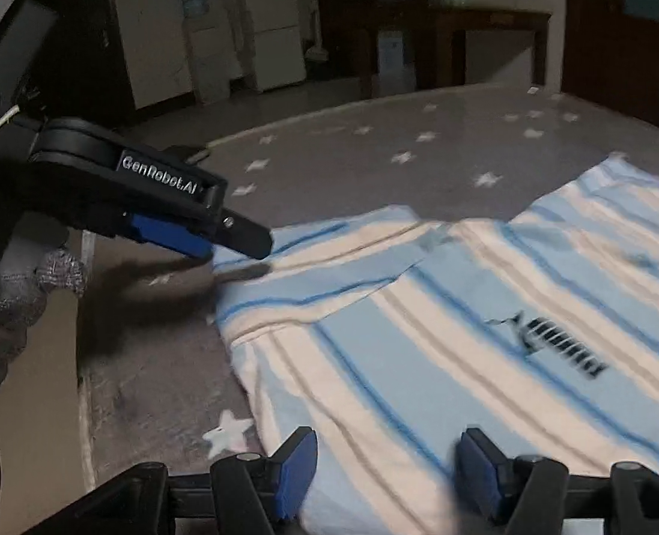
The range from the camera to pixel (303,221) is 12.6 inches.
Given pixel (601,80) and pixel (465,91), the farther one from the lens is pixel (601,80).
The 3D distance between pixel (470,298) and pixel (601,80) comes to 95.3 inches.
The camera's distance to pixel (467,133) comes out to 17.7 inches.
